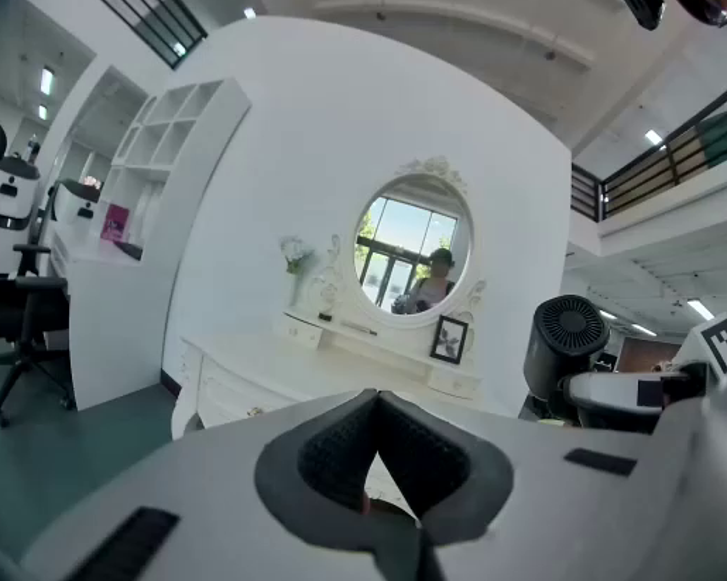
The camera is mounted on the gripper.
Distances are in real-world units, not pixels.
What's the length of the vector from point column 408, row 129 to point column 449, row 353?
97.0 centimetres.
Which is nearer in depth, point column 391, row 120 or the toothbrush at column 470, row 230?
Toothbrush not visible.
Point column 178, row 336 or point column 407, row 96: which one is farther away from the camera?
Point column 178, row 336.
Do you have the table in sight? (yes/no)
Yes.
